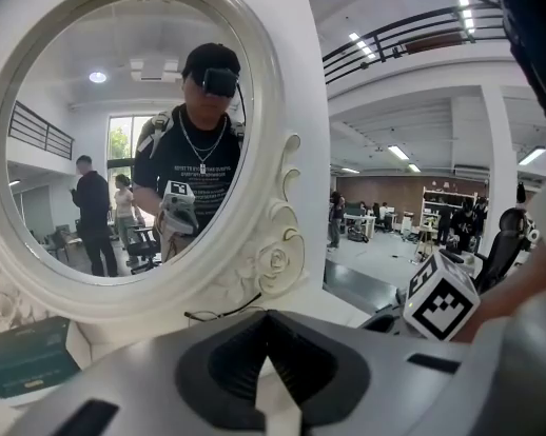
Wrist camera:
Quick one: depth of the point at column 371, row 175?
Roughly 202.8 inches
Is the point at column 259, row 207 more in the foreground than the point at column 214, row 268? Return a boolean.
False
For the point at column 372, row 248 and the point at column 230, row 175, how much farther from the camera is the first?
Roughly 143.7 inches
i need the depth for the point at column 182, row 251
Roughly 8.6 inches
